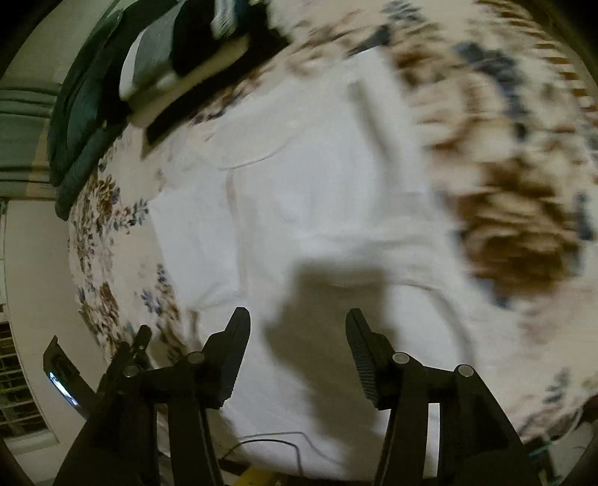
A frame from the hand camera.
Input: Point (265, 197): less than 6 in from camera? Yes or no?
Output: No.
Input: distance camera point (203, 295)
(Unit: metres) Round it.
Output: 0.30 m.
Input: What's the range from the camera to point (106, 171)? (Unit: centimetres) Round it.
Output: 51 cm.
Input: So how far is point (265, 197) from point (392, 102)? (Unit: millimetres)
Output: 181 mm.
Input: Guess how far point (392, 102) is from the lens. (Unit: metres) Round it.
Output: 0.19 m.
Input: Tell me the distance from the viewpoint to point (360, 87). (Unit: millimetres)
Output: 197 mm.
